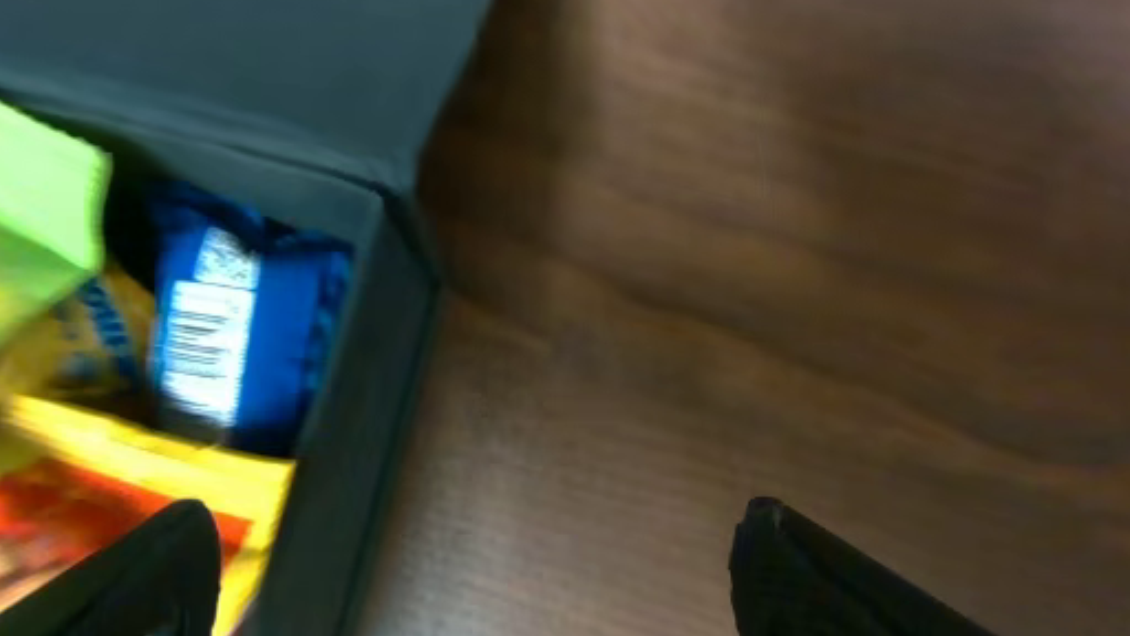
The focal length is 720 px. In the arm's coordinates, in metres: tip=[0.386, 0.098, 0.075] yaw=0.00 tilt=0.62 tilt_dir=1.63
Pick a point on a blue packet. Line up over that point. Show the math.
Blue packet: at (219, 330)
Spot straight below the gripper: (481, 496)
Offset right in the image ~ -0.050 m
Offset up in the image ~ 0.035 m
Image right, in the arm's axes = (cos(yaw), sin(yaw)) = (cos(0.00), sin(0.00)) = (1.000, 0.000)
Image up, in the arm's axes = (-sin(yaw), cos(yaw)) = (0.000, 1.000)
Move = offset right * image right + offset up * image up = -0.050 * (1.000, 0.000) + 0.035 * (0.000, 1.000) = (-0.050, 0.035) m
New position = tip + move = (0.386, 0.098) + (-0.050, 0.035) = (0.336, 0.133) m
Distance to move = sqrt((-0.050)**2 + 0.035**2) = 0.061 m
Already lined up (within 0.02 m)? 0.061 >= 0.02, so no
